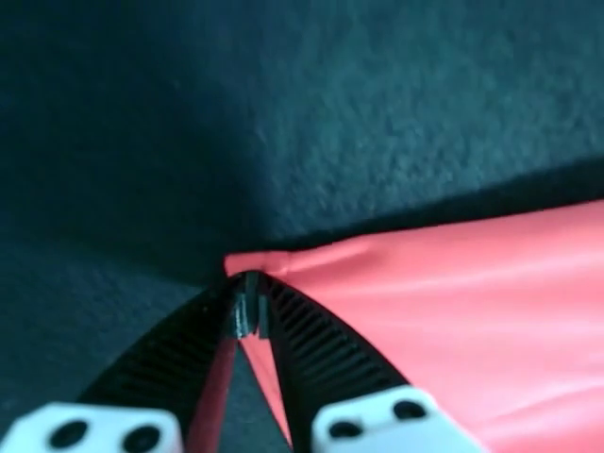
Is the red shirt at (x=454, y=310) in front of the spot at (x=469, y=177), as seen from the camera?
No.
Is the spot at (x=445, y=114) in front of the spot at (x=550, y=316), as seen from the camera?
Yes.
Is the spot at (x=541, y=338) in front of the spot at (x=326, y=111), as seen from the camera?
No.
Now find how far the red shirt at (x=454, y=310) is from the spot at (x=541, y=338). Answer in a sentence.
A string stretched from the spot at (x=541, y=338) to the red shirt at (x=454, y=310) would measure 38 mm.
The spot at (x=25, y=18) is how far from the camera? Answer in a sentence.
Looking through the camera, the spot at (x=25, y=18) is about 97 mm away.
